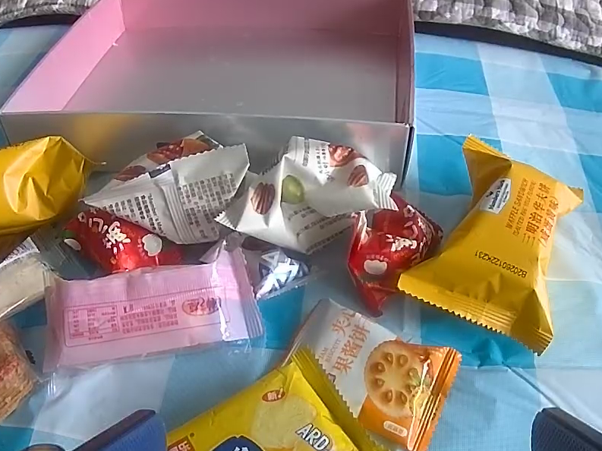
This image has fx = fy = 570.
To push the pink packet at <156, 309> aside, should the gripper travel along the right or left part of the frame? left
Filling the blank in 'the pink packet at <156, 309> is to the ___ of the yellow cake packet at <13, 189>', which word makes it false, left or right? left
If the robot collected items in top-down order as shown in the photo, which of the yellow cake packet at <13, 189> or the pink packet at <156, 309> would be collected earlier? the yellow cake packet
